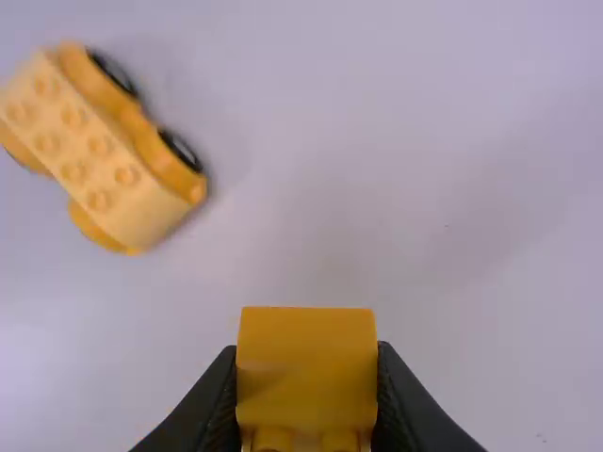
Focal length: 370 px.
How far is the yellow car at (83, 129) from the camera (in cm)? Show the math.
Real size: about 9.6 cm
Edges: (24, 66), (174, 227)
Apparent size = sqrt((174 - 24)^2 + (227 - 66)^2) = 220 px
Distance = focal length * real size / apparent size = 370 * 9.6 / 220 = 16.1 cm
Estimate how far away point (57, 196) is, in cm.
20.2
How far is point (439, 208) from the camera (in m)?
0.198
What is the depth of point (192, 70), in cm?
19.4
